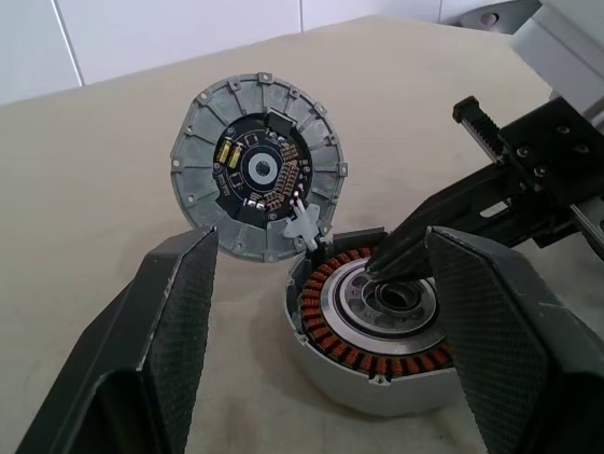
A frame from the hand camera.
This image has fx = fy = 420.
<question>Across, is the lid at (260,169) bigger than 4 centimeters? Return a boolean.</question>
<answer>true</answer>
